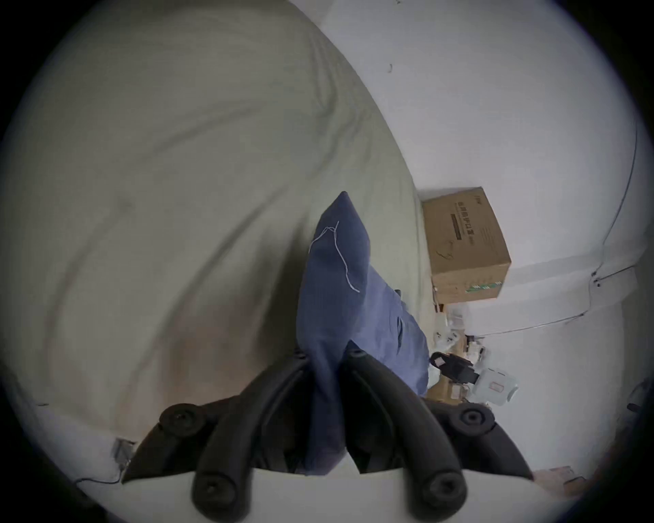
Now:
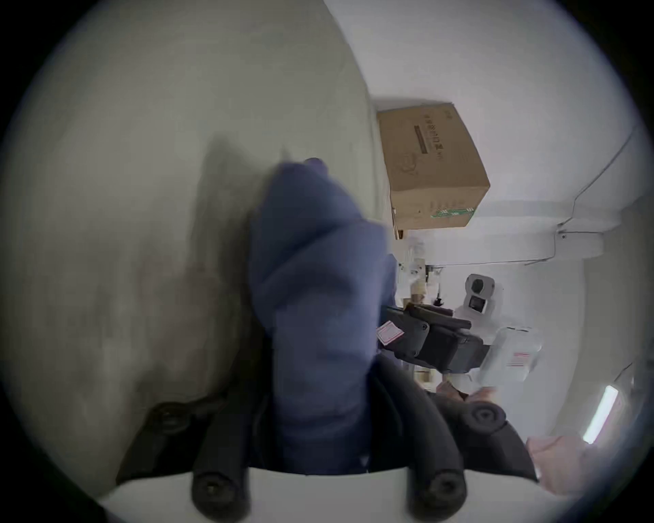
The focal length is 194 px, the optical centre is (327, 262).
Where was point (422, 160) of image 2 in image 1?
[457, 246]
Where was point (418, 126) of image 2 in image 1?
[454, 214]
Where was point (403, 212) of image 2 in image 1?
[443, 289]
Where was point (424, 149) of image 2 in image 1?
[459, 236]
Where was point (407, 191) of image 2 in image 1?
[446, 273]
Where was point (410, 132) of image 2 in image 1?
[448, 220]
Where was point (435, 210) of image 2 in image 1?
[469, 286]
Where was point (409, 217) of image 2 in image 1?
[448, 293]
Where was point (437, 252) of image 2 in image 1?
[476, 322]
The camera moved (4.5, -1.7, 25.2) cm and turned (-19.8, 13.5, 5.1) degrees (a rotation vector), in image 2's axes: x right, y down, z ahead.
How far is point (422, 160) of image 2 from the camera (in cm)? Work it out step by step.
Match in image 1: (457, 246)
Lens distortion: too large to triangulate
Depth by eye ~ 77.2 cm
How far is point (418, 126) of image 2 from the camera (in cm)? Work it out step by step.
Match in image 1: (454, 214)
Lens distortion: too large to triangulate
Depth by eye ~ 80.6 cm
